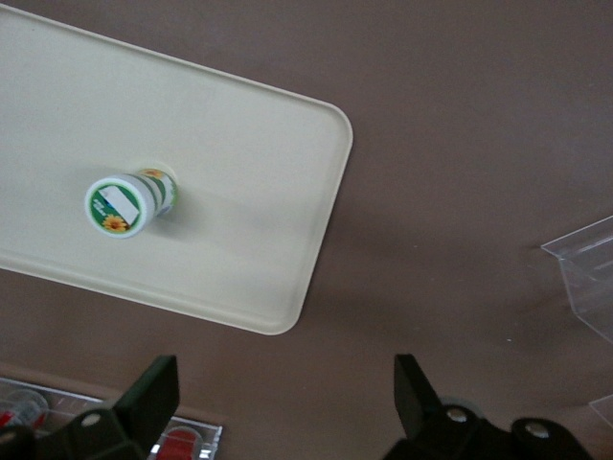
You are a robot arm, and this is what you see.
Measure the straight-line distance from the spot at (143, 439) to the spot at (117, 274). (in inches) No need to be exact.
Answer:
14 inches.
The spot at (136, 401) to the spot at (581, 304), how far? (in inches) No need to be exact.
Answer:
20 inches.
Taking 2 inches as the threshold, is the spot at (143, 439) beyond it from the camera? Answer yes or no.
Answer:
Yes.
Tell me the distance from the viewpoint to the spot at (139, 422). (in inches) No need to be exact.
Answer:
4 inches.
Distance, the spot at (362, 405) to the spot at (85, 149)? (in inches) No need to be exact.
Answer:
18 inches.
